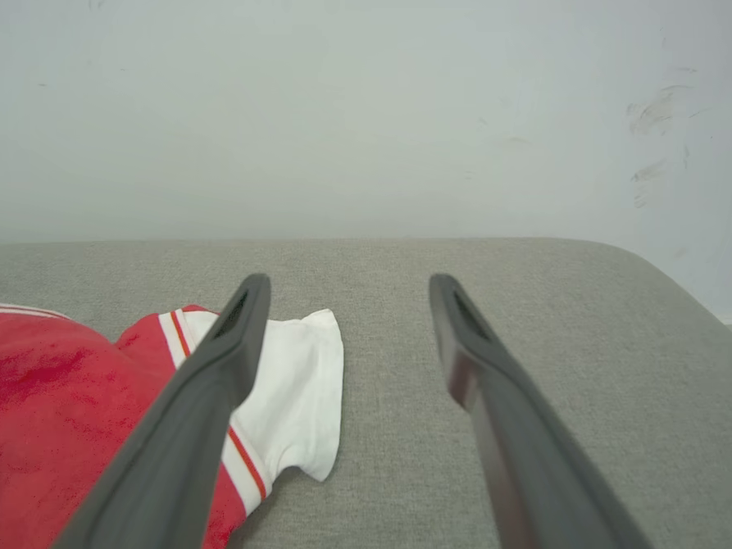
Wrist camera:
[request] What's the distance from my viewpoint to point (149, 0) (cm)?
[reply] 45.0
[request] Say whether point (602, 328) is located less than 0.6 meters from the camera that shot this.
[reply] yes
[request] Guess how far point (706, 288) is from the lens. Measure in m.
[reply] 0.731
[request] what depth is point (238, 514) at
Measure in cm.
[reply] 18.9
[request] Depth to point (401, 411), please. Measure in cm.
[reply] 25.9
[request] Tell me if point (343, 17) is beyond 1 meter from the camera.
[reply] no
